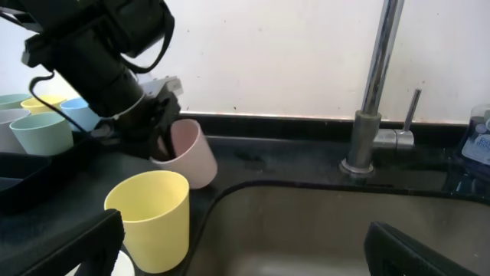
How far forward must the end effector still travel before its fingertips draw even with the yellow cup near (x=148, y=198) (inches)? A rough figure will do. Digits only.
6
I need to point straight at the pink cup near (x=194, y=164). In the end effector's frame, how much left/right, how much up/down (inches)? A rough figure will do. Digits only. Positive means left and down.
(3, 4)
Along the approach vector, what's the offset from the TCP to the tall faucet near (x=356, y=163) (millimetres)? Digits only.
269
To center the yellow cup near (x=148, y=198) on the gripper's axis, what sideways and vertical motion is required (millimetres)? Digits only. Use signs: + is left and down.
(107, 109)
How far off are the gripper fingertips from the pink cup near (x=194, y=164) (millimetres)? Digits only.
221
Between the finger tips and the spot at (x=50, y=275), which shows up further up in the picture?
The finger tips
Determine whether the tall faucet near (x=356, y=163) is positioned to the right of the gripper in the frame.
Yes
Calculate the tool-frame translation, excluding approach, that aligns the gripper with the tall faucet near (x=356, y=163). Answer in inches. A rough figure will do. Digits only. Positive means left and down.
(-7, 6)
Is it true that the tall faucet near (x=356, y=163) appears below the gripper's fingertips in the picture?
No
